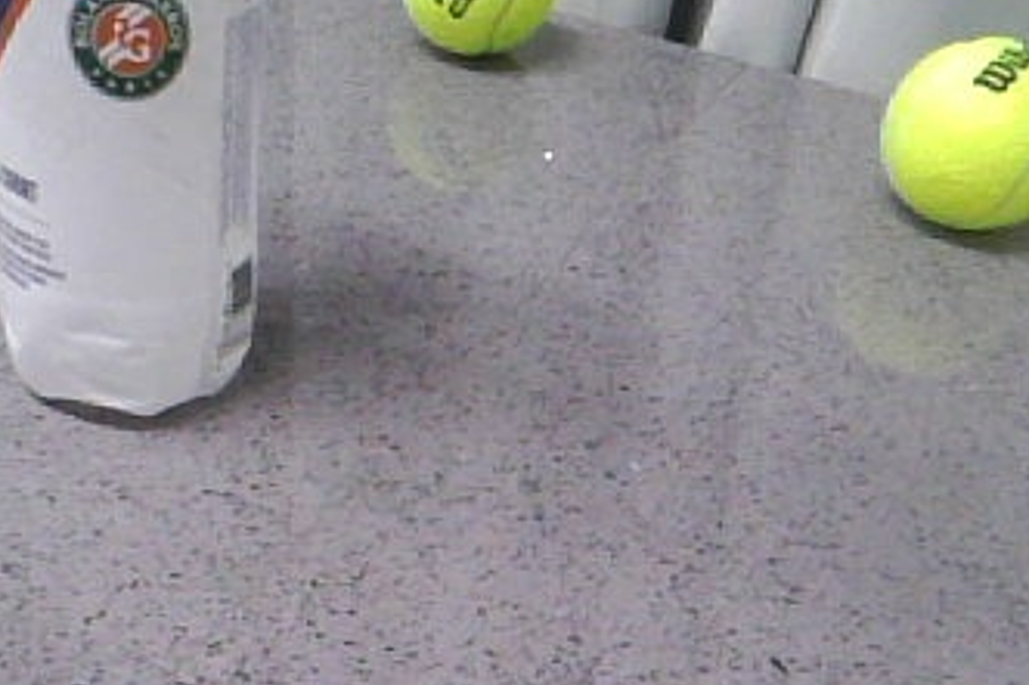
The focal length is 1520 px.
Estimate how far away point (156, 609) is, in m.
0.372
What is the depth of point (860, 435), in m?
0.455
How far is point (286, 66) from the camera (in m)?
0.626
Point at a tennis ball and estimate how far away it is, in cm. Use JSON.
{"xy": [984, 122], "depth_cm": 52.2}
